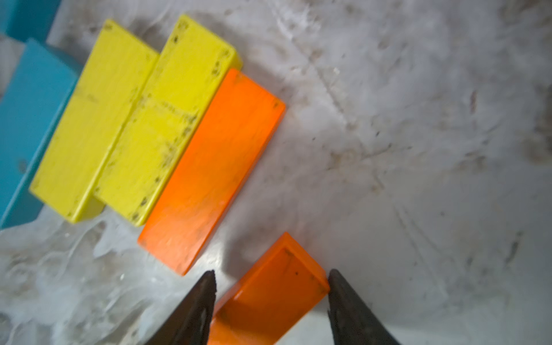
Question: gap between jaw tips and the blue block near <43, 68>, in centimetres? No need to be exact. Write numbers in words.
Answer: Fifteen centimetres

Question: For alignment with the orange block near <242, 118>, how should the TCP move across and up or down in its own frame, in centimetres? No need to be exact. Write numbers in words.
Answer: Left one centimetre and up seven centimetres

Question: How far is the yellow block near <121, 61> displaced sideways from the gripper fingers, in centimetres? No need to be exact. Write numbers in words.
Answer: Left seven centimetres

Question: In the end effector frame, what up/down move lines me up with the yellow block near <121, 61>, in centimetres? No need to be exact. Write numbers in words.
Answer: Up nine centimetres

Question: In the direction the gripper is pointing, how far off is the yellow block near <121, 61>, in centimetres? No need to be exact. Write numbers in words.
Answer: Four centimetres

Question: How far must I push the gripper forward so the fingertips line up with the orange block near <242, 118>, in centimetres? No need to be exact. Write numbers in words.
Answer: Two centimetres

